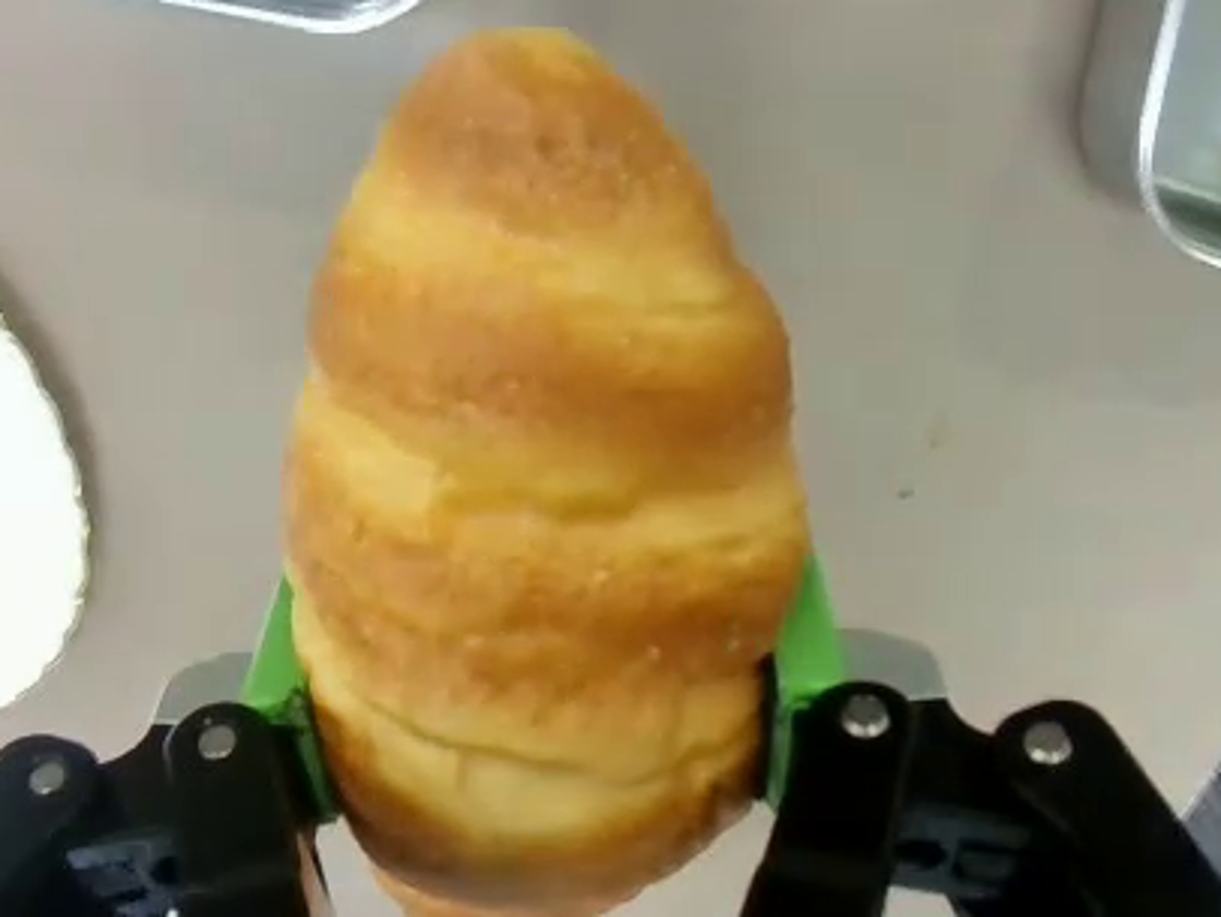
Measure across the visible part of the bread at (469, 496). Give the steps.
Real size ≈ 5.3 cm
Edges: (287, 496), (804, 496)
Size in the image = 804 − 287 = 517 px
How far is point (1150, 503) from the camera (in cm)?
33.8
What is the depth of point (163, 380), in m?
0.320
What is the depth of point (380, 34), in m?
0.284
